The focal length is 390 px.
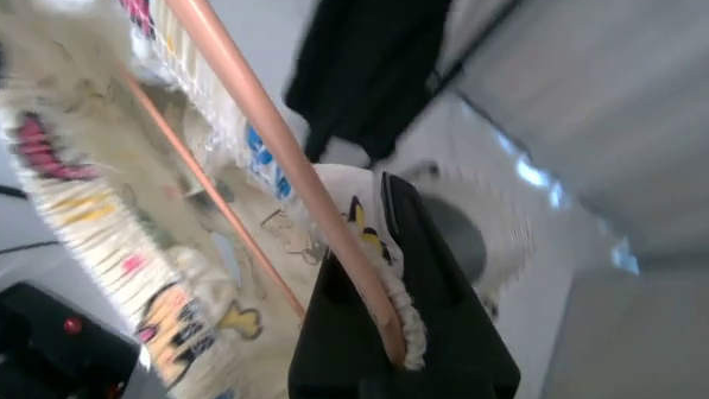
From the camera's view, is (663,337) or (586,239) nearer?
(663,337)

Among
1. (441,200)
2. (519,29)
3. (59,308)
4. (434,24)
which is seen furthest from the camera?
(519,29)

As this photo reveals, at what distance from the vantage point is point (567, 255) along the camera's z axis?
149.8cm

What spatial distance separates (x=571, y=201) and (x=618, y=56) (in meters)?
0.647

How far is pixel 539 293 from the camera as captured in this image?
139.2cm

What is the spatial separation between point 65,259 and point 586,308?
1532 mm

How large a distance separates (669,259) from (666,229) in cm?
11.1

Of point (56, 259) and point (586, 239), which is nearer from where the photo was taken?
point (56, 259)

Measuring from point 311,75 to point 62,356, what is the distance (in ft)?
2.399

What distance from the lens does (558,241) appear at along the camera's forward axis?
1508 millimetres

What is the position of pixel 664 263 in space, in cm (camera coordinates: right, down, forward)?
(116.1, 23.8, 144.2)

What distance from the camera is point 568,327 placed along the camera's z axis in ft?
4.426

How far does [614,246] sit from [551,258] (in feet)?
1.176

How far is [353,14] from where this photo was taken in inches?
23.29

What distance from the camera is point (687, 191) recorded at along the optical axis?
1.303 meters

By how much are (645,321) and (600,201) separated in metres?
0.539

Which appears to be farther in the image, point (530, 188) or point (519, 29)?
point (530, 188)

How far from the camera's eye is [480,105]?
155.4cm

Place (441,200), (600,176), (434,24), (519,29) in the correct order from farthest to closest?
1. (600,176)
2. (519,29)
3. (441,200)
4. (434,24)

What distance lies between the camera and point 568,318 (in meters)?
1.372

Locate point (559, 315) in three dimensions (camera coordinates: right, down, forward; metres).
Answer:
(0.743, 0.419, 1.394)

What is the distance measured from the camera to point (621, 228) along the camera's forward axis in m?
1.583

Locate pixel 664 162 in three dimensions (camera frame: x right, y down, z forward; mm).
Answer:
(1012, -122, 1257)
